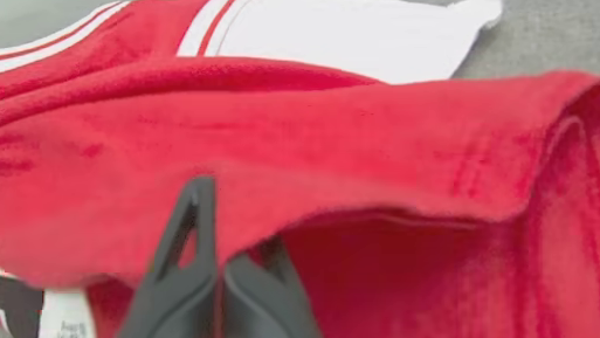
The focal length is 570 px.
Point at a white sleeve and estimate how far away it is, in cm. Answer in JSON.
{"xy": [398, 42], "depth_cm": 20.5}
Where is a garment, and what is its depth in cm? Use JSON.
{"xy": [455, 194], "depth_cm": 13.0}
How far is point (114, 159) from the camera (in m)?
0.182
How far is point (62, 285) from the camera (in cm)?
15.7
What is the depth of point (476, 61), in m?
0.195
